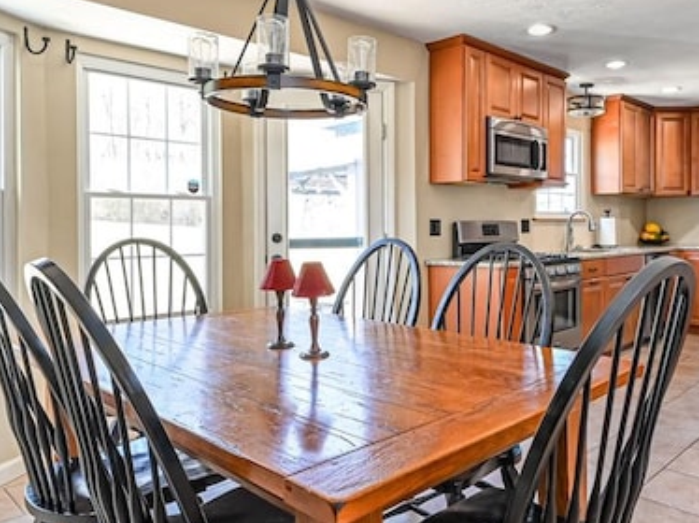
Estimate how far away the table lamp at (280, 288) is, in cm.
174.6
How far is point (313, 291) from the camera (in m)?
1.69
